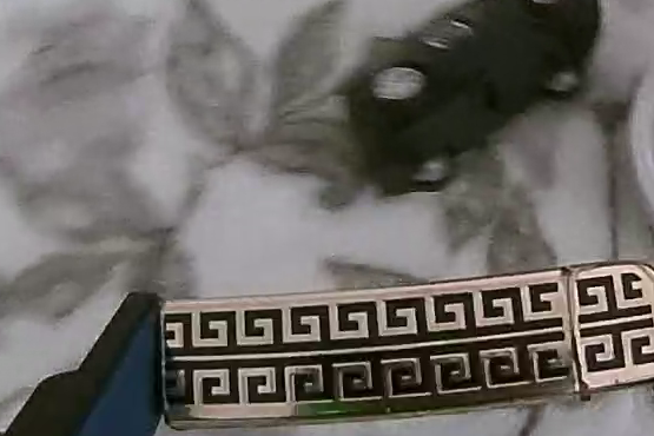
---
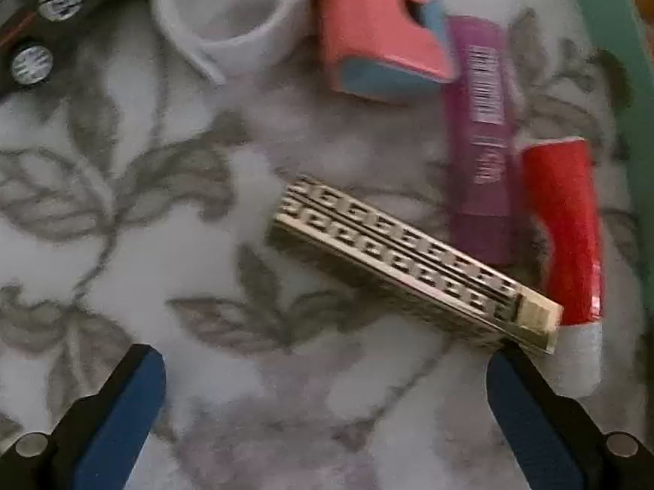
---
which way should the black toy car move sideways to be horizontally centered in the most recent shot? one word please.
right
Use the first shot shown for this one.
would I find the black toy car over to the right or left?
right
